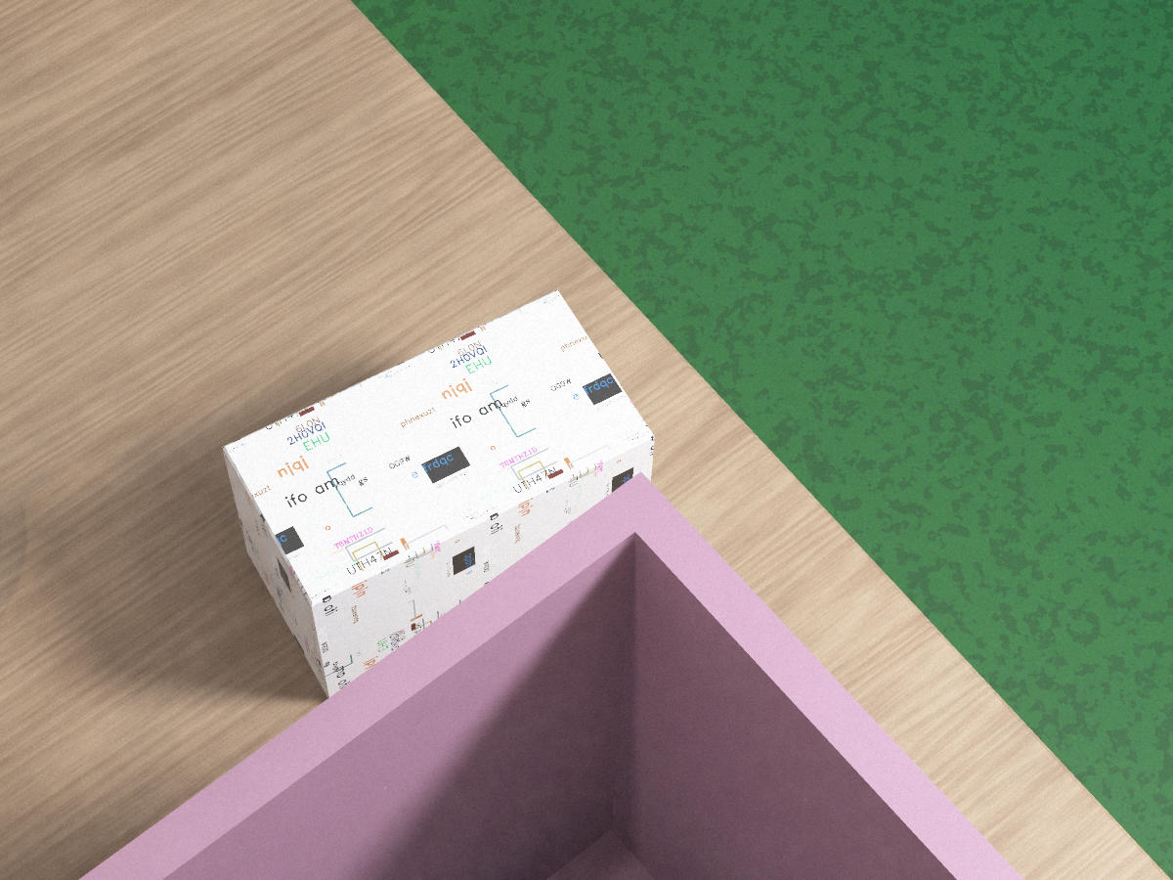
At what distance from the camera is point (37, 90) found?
36.21 inches

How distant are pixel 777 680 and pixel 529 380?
226 millimetres

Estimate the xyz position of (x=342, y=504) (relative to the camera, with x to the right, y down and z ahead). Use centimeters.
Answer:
(-7.7, 2.0, 74.8)

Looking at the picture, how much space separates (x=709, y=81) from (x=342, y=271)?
3.066 feet

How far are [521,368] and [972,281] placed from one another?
3.189ft

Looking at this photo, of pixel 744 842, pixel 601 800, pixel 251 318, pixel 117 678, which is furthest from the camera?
pixel 251 318

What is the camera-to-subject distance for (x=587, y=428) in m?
0.76

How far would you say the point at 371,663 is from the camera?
79.0 cm

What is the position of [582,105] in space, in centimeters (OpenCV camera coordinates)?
(-0.3, -24.9, 176.3)

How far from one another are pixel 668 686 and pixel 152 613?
245 mm

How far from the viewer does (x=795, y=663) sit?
57.0cm

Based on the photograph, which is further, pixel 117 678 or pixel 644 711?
pixel 117 678

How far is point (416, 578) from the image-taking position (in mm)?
755

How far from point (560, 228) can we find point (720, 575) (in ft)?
1.10

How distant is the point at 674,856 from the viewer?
73.1cm

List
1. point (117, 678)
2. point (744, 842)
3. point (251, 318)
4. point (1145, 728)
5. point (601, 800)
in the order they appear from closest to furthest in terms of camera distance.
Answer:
point (744, 842)
point (601, 800)
point (117, 678)
point (251, 318)
point (1145, 728)

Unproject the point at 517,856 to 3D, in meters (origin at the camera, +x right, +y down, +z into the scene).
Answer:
(-0.021, 0.127, 0.725)

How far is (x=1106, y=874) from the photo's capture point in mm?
775

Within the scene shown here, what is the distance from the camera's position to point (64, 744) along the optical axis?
0.79 meters

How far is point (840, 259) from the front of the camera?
5.580 feet

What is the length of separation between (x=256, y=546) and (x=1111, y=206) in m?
1.08

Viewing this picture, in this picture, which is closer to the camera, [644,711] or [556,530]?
[644,711]

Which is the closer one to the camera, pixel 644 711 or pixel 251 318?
pixel 644 711
